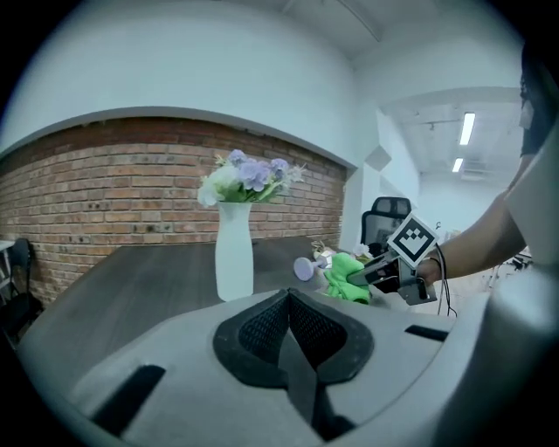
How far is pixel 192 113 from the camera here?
45.3cm

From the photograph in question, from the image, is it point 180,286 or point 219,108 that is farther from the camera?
point 219,108

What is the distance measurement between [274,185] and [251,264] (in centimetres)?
19.5

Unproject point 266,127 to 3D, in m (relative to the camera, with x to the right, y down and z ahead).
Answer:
(-0.094, -0.534, 0.634)

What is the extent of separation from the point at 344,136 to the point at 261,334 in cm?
131.0

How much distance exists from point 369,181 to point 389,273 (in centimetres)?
125.8

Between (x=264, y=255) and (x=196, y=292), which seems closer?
(x=196, y=292)

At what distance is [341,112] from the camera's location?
2.936 feet

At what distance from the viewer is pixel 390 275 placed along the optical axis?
0.193 m

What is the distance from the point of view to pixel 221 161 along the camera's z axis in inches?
11.49

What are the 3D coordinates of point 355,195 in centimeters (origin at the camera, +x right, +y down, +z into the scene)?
(68.4, -27.2, 116.7)

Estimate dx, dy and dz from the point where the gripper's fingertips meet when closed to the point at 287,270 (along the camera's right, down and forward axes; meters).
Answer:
(0.007, 0.118, 0.364)

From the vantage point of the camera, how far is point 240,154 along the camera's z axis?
27.9cm

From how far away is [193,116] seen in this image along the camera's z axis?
47.5 centimetres

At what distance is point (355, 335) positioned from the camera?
0.142 ft

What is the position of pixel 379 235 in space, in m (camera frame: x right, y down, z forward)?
(0.830, 0.096, 1.000)

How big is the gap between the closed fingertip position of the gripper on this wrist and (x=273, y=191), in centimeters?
21.1

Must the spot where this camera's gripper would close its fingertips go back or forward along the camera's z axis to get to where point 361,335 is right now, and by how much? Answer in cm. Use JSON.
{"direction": "back", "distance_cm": 6.7}

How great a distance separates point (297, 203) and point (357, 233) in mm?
673

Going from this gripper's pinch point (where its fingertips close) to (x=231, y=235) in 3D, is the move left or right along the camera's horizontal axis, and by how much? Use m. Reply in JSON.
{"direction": "left", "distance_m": 0.119}

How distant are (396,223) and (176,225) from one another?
1.515 m

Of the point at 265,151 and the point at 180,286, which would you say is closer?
the point at 180,286

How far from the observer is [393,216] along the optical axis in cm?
91.4

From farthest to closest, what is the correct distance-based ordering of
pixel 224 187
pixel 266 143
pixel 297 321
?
pixel 266 143, pixel 224 187, pixel 297 321

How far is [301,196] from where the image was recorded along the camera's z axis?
976mm

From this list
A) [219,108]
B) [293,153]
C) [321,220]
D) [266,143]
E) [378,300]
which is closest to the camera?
[378,300]

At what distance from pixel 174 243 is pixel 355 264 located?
31.72 inches
